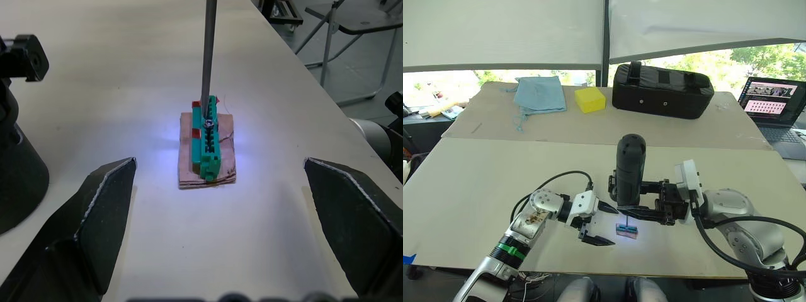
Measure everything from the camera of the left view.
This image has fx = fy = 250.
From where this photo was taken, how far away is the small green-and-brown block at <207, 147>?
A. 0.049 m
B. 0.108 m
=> B
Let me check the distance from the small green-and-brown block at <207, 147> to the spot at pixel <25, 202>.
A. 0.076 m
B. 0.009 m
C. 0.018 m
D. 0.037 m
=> A
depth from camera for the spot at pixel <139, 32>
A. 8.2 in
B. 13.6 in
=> A
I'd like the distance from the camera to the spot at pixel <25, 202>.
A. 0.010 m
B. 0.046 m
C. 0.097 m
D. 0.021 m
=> C
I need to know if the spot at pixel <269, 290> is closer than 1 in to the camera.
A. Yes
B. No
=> B
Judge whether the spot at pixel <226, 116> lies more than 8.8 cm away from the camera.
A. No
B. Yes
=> B
